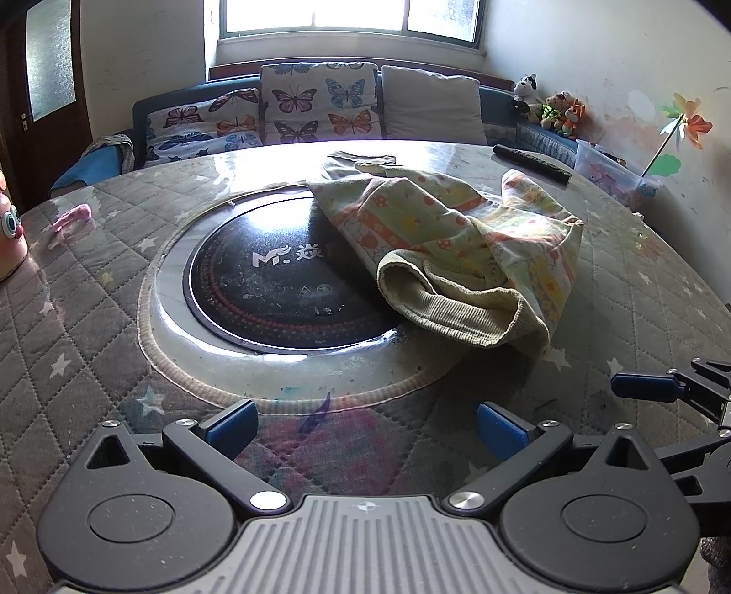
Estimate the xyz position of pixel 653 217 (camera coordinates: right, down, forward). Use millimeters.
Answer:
(1376, -500, 1157)

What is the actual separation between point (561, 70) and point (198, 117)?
2.107 m

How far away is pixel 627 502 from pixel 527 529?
2.4 centimetres

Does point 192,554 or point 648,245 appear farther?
point 648,245

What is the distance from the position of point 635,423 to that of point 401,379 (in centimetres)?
18.1

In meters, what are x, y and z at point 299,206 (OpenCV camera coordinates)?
(-0.078, -0.127, 0.357)

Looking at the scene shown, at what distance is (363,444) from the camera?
17.4 centimetres

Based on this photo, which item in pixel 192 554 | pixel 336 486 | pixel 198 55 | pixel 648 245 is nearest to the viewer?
pixel 192 554

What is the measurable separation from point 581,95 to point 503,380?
2116mm

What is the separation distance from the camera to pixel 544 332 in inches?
7.11

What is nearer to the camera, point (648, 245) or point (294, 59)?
point (648, 245)

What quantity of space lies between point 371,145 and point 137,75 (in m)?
1.749

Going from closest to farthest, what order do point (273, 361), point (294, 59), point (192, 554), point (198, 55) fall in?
1. point (192, 554)
2. point (273, 361)
3. point (198, 55)
4. point (294, 59)

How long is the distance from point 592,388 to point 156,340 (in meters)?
0.318

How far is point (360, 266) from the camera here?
0.287m

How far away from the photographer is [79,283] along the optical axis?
24.7 cm

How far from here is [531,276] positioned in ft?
0.752

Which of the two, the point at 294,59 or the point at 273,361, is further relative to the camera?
the point at 294,59

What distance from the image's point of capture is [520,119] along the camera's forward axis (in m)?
1.708

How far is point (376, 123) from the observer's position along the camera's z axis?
1.544 m

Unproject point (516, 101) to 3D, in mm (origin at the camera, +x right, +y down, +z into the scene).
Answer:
(924, -1381, 1661)

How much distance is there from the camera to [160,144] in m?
1.240

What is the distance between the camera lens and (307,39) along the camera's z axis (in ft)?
5.655
